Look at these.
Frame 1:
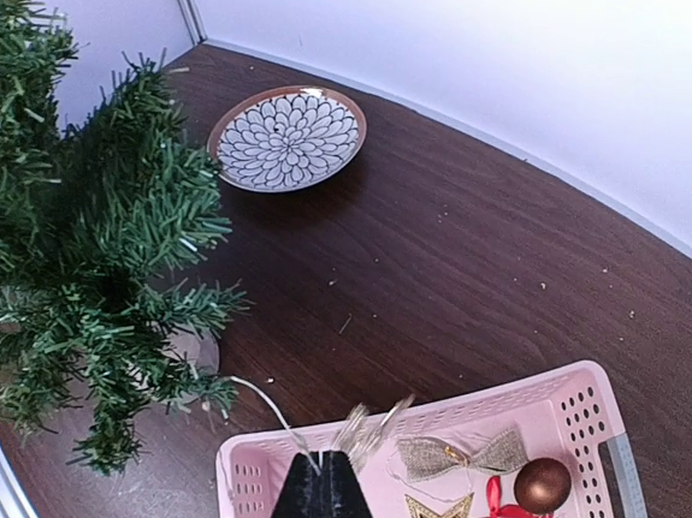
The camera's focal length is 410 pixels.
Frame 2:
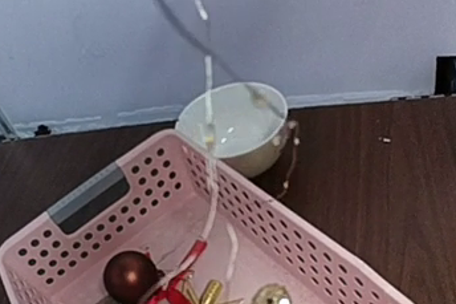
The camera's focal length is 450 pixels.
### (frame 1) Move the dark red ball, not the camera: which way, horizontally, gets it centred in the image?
left

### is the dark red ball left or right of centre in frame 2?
left

